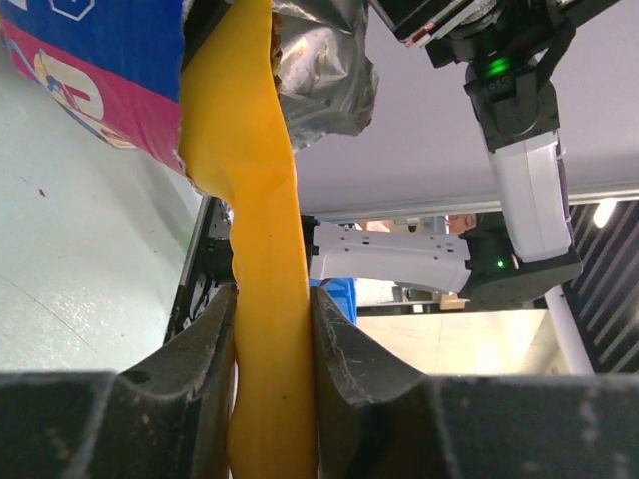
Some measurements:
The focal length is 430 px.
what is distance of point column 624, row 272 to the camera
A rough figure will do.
Point column 624, row 272 sits about 311 cm away.

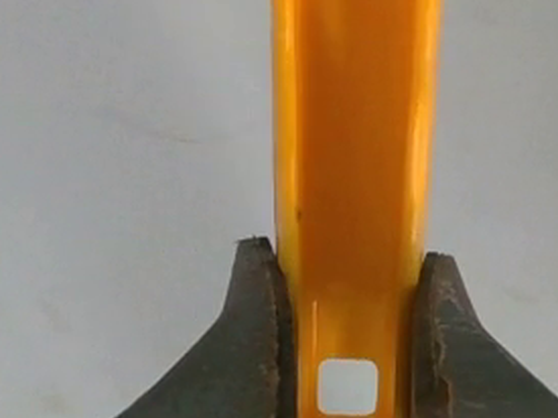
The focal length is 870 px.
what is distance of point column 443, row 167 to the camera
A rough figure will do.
Point column 443, row 167 sits about 31 cm away.

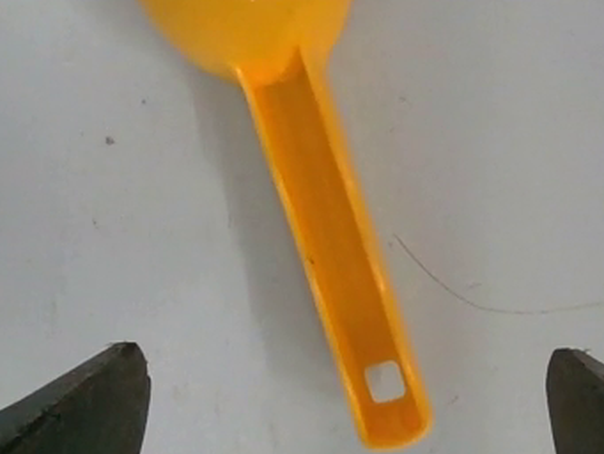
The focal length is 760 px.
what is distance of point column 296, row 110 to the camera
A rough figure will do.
Point column 296, row 110 sits about 22 cm away.

